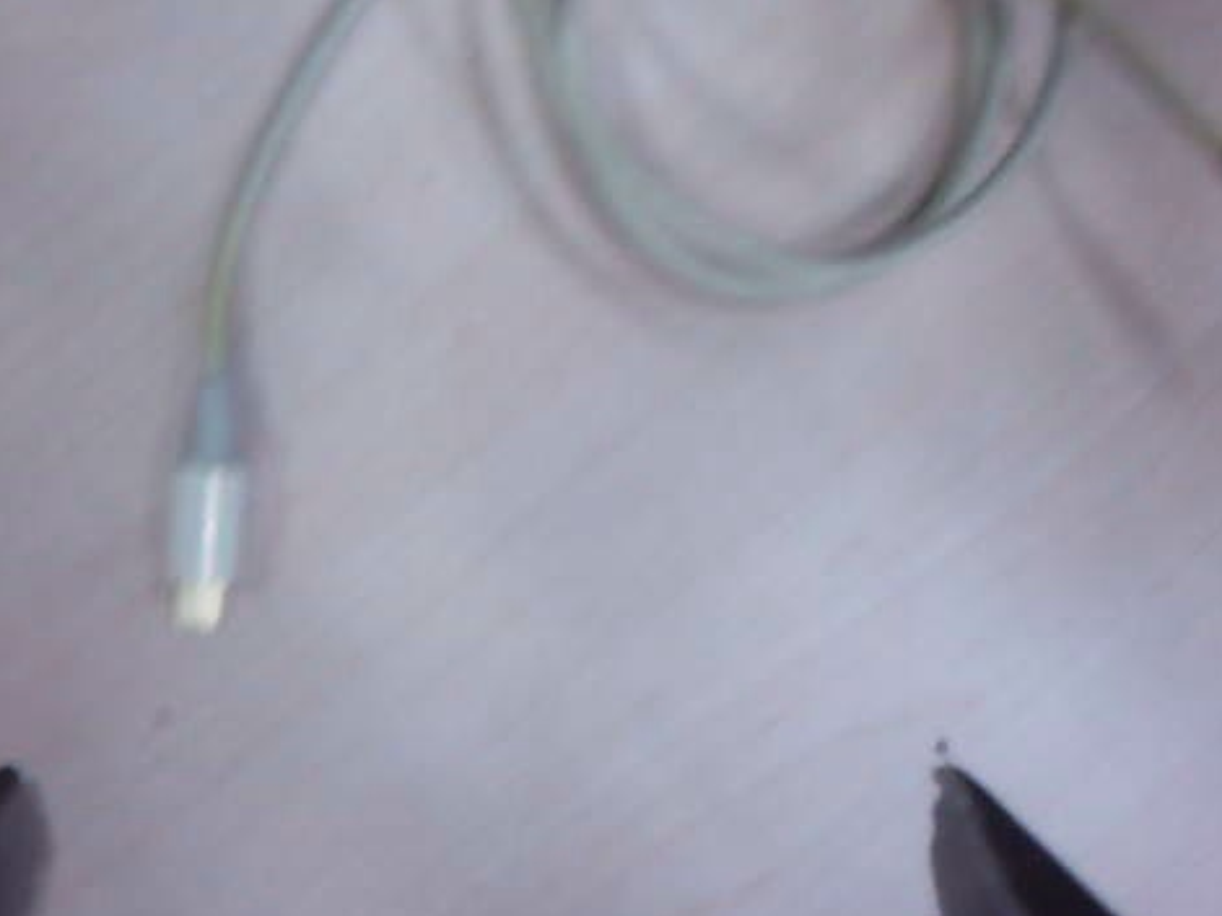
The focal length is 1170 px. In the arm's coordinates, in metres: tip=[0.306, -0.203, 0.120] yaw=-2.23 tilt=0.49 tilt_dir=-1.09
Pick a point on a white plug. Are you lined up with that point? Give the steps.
White plug: pixel (211, 535)
Going straight down, the gripper lands at: (404, 535)
Error right in the picture ≈ -0.028 m
Error up in the picture ≈ 0.001 m
Picture right, in the arm's axes = (cos(yaw), sin(yaw)) = (cos(-2.23), sin(-2.23)) = (-0.612, -0.790)
Picture up, in the arm's axes = (-sin(yaw), cos(yaw)) = (0.790, -0.612)
Move = error right * picture right + error up * picture up = -0.028 * (-0.612, -0.790) + 0.001 * (0.790, -0.612) = (0.018, 0.022) m
New position = tip + move = (0.306, -0.203) + (0.018, 0.022) = (0.324, -0.181) m
Distance to move = sqrt(0.018^2 + 0.022^2) = 0.028 m
Lined up (within 0.02 m)? 0.028 >= 0.02, so no
